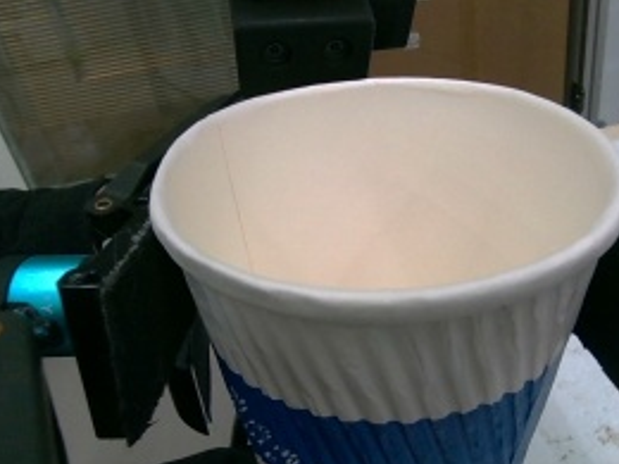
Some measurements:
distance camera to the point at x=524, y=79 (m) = 1.92
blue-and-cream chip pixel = Not visible.
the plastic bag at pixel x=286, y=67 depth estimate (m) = Plastic bag not visible.
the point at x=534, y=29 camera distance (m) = 1.84
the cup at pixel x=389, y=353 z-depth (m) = 0.06
